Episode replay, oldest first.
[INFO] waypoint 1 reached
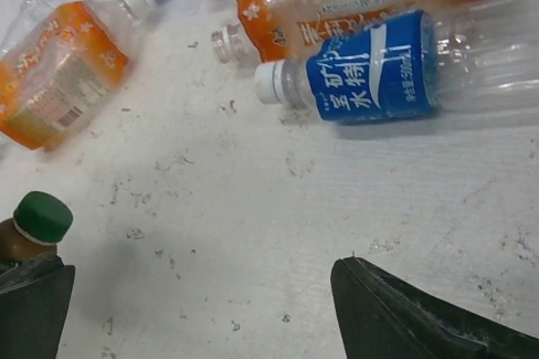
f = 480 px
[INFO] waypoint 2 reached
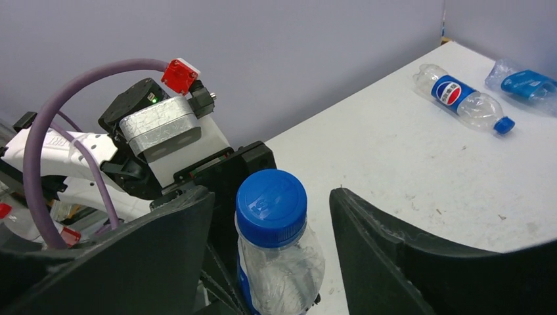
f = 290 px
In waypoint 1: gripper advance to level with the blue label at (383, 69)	15.8 centimetres
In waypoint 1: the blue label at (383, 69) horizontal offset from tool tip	10.5 centimetres to the right
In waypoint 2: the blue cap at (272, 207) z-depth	12.1 centimetres
